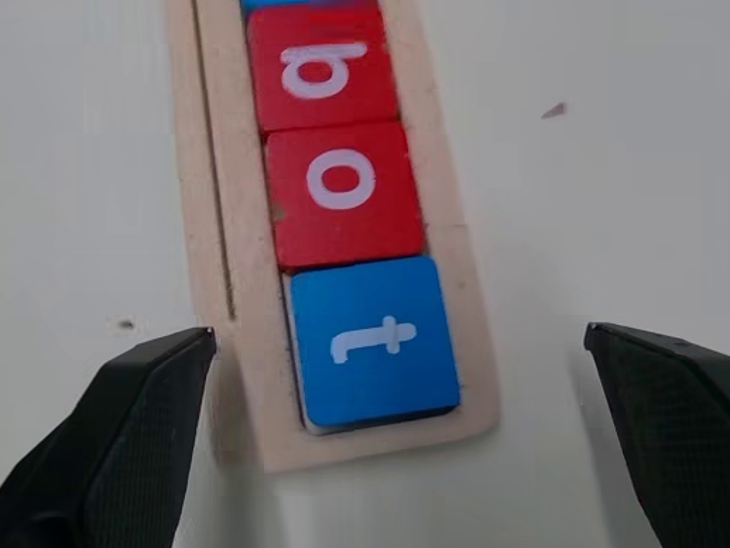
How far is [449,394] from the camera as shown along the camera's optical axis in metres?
0.11

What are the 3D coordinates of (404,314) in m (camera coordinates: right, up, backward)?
(0.008, -0.008, -0.111)

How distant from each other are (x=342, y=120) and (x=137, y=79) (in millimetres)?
53

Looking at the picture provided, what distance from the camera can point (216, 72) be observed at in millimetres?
128

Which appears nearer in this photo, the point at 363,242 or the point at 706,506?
the point at 706,506

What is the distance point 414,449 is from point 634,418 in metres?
0.05

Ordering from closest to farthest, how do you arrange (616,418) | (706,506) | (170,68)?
(706,506) < (616,418) < (170,68)

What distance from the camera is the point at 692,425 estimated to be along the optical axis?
0.07 metres

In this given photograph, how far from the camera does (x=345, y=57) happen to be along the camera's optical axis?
127mm

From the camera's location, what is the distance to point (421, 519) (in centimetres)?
11.7

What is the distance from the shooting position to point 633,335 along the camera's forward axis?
9.2 cm

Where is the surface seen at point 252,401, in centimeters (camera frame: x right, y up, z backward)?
(-2.3, -2.6, -11.2)

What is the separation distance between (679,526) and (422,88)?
4.01 inches

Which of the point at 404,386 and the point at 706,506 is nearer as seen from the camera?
the point at 706,506

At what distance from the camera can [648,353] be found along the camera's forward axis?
0.279ft

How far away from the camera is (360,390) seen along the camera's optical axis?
0.11 m

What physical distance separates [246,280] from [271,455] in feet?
0.12

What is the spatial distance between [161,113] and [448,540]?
116mm

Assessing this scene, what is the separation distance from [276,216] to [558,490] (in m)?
0.09

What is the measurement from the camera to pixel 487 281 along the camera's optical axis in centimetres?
12.9

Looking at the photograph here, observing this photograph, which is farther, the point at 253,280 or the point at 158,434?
the point at 253,280

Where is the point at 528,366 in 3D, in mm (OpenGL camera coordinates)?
(37, -21, -126)

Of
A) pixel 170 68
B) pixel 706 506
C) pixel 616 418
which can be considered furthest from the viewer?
pixel 170 68
